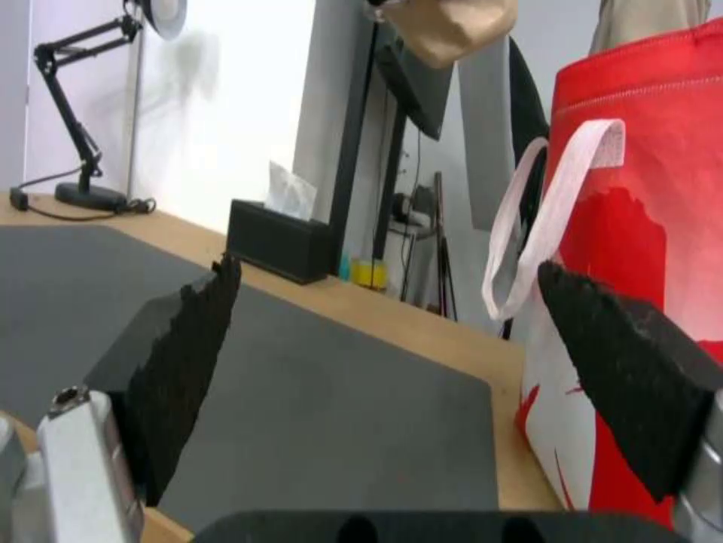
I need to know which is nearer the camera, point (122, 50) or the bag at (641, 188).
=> bag at (641, 188)
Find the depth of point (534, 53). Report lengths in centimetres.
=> 266.1
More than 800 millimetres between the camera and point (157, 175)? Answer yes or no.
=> Yes
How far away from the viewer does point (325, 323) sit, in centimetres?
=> 58.6
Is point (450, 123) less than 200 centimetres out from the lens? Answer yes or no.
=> No
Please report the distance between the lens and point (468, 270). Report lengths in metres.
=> 2.969
